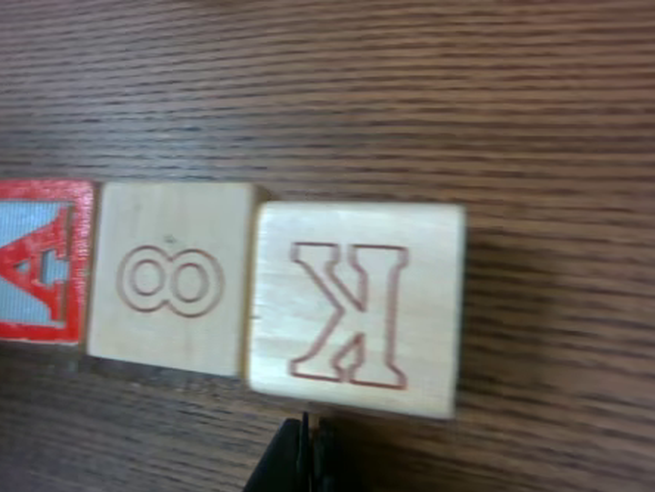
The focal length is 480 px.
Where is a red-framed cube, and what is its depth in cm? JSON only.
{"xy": [27, 229], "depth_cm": 8.6}
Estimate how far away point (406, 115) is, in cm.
9.7
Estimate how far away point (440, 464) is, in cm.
9.1
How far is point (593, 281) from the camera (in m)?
0.085
